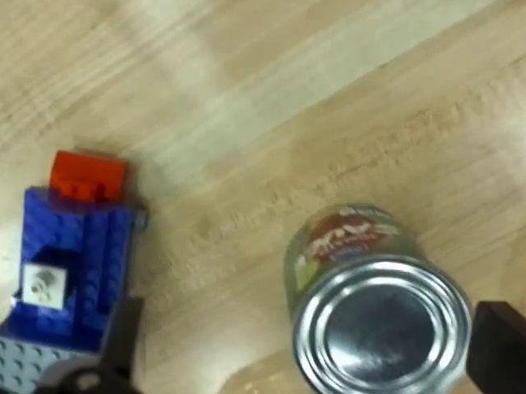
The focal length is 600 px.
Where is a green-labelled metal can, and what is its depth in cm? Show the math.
Pixel: (378, 305)
Endpoints: (293, 319), (465, 296)
Span in the image = sqrt((465 - 293)**2 + (319 - 296)**2) = 174 px
Real span ~ 6.2 cm
Depth = focal length * real span / span in the image = 600 * 6.2 / 174 = 21.4 cm
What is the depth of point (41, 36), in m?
0.268
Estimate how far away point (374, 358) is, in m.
0.222
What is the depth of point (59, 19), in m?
0.265
